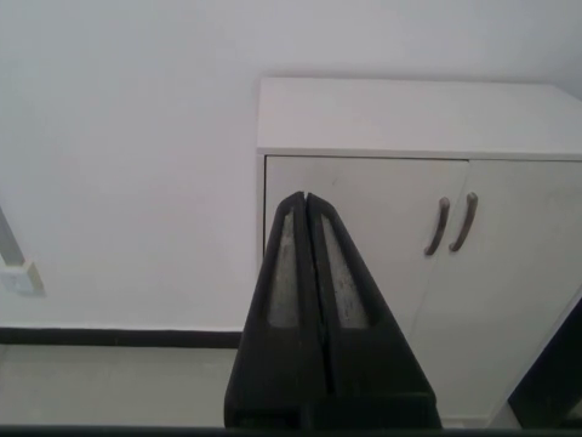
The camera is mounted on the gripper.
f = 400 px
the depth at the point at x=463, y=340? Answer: About 61.5 centimeters.
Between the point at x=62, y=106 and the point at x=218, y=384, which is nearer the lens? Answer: The point at x=62, y=106.
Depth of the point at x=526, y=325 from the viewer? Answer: About 60.1 centimeters.
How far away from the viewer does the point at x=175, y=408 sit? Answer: About 87.5 centimeters.
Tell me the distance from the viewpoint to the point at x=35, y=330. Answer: About 92.3 centimeters.
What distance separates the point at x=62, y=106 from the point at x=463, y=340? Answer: About 73.6 centimeters.
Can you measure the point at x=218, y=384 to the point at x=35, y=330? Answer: About 46.6 centimeters.
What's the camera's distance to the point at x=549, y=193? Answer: About 46.5 centimeters.
